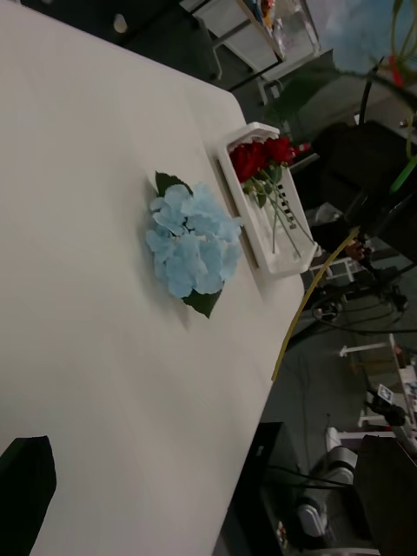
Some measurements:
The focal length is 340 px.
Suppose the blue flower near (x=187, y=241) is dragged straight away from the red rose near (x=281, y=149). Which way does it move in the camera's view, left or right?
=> left
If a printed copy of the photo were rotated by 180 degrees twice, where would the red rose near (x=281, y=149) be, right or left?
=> right
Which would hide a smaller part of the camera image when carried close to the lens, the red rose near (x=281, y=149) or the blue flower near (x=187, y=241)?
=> the red rose
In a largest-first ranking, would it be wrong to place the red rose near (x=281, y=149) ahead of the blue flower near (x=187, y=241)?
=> yes
